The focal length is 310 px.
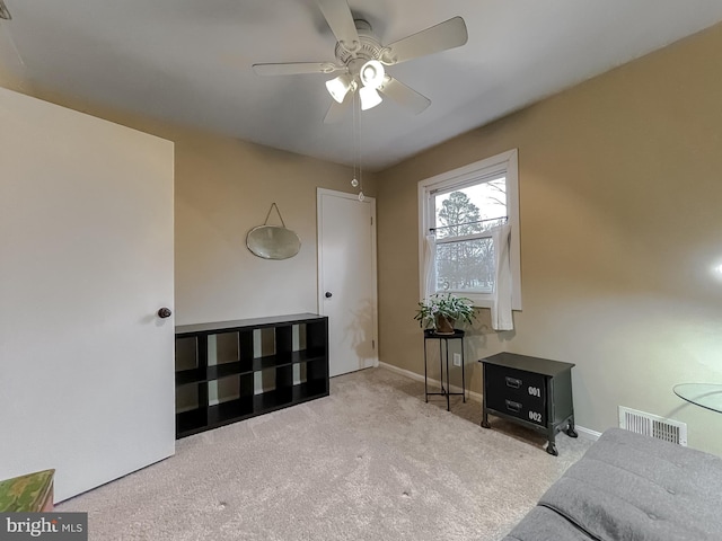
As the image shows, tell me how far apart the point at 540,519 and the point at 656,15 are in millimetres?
2408

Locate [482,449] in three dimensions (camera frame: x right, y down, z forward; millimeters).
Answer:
(808, 1192, 2062)

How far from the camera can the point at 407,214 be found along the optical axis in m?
3.59

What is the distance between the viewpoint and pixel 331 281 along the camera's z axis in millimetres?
3605

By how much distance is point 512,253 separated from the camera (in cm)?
259

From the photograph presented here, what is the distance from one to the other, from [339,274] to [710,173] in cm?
300

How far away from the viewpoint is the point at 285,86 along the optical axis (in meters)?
2.16

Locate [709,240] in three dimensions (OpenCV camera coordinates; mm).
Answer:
(1932, -166, 1718)

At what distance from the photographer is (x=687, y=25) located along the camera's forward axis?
1688mm

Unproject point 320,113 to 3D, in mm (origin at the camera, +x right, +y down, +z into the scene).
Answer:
(-328, -1290, 2537)

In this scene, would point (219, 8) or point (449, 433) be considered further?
point (449, 433)

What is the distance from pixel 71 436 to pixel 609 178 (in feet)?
11.7

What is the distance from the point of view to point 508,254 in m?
2.62

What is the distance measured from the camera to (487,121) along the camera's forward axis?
273 cm

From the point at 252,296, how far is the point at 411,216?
193 cm

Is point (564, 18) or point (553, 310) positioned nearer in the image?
point (564, 18)

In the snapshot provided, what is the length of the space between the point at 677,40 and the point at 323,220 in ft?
9.71

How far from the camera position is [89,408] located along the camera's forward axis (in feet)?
5.62

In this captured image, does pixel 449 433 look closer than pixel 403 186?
Yes

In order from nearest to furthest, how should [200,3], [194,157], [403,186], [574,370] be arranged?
1. [200,3]
2. [574,370]
3. [194,157]
4. [403,186]

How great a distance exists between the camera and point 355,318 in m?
3.79

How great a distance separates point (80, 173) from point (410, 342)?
312 cm

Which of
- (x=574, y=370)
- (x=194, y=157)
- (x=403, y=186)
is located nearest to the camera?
(x=574, y=370)
